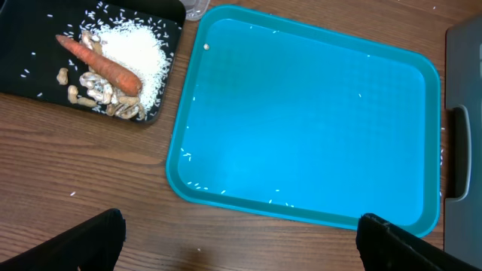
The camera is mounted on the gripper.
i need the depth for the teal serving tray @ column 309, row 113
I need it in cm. 38.3 cm.
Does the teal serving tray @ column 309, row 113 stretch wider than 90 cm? No.
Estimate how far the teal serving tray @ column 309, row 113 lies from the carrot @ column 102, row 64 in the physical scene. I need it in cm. 30.1 cm.
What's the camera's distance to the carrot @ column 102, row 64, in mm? 318 mm.
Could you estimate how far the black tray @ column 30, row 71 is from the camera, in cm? 33.3 cm.
